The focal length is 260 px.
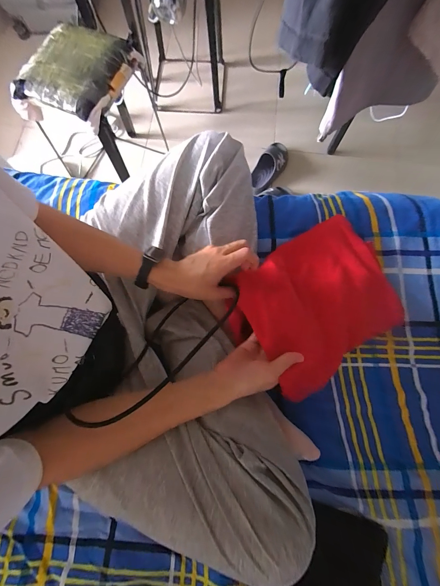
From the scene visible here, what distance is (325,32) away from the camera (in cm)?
24.1

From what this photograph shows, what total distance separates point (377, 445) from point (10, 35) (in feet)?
7.534

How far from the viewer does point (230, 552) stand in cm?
28.7

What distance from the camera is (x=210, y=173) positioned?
0.441 m

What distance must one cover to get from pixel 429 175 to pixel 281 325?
1235 mm

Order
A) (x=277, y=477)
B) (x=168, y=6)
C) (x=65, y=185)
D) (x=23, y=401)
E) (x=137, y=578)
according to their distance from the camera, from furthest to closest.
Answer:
1. (x=168, y=6)
2. (x=65, y=185)
3. (x=137, y=578)
4. (x=277, y=477)
5. (x=23, y=401)

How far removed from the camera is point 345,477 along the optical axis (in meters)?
0.424

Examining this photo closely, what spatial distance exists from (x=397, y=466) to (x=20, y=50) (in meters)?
2.327

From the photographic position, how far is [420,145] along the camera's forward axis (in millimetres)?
1159

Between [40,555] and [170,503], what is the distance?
26.7 centimetres

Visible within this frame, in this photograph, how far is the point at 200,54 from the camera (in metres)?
1.307

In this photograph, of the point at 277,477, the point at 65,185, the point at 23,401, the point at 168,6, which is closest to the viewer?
the point at 23,401

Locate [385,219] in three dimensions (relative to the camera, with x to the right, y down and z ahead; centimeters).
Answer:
(33.7, -14.9, 53.2)

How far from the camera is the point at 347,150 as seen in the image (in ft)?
3.913

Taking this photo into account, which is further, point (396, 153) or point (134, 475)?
point (396, 153)

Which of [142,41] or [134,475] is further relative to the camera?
[142,41]

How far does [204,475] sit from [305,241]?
410 millimetres

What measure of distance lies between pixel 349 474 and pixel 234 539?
238 millimetres

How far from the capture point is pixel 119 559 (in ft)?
1.289

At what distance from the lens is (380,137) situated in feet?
3.861

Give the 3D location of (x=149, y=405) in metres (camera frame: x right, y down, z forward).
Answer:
(-0.091, 0.147, 0.340)

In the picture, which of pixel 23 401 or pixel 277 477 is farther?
pixel 277 477

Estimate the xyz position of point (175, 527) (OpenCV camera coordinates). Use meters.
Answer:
(-0.052, 0.273, 0.305)
